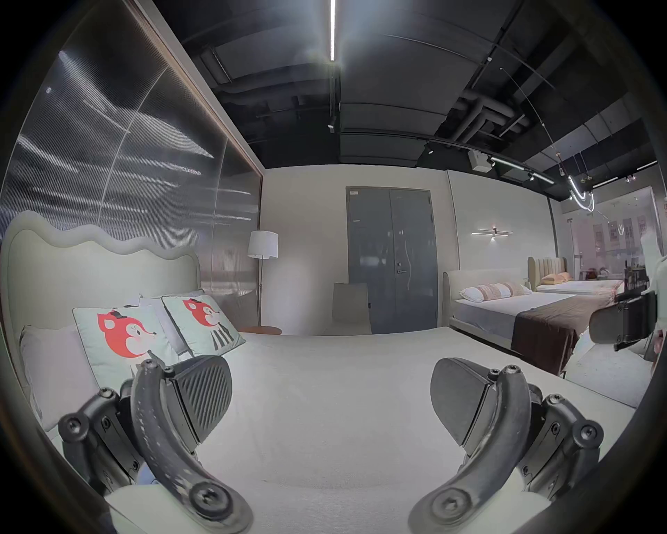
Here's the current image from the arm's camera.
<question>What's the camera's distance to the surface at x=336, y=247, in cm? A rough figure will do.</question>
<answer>around 292 cm</answer>
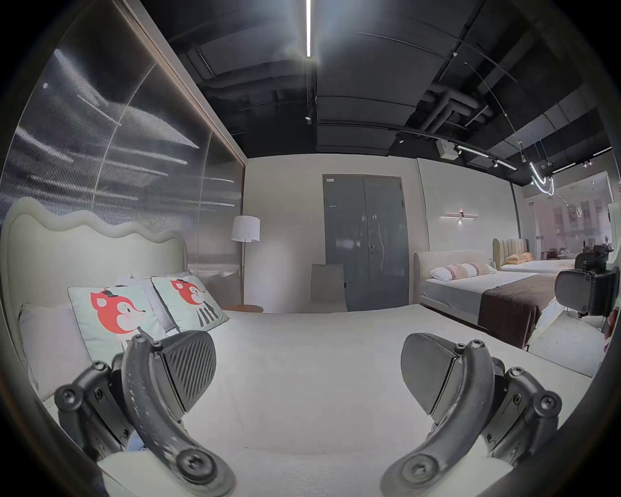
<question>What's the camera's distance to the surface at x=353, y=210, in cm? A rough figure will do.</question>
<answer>around 294 cm</answer>
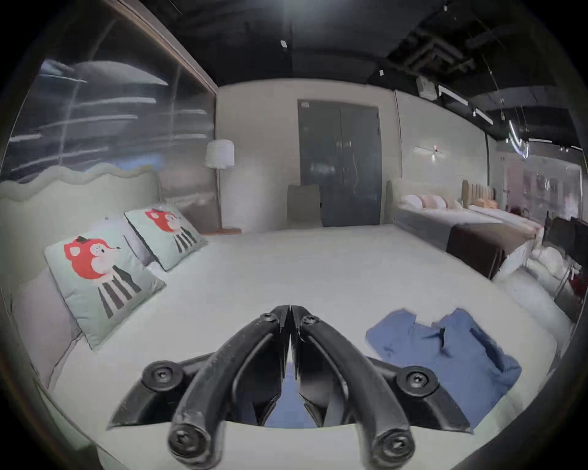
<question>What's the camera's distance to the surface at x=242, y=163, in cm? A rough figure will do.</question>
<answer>around 253 cm</answer>
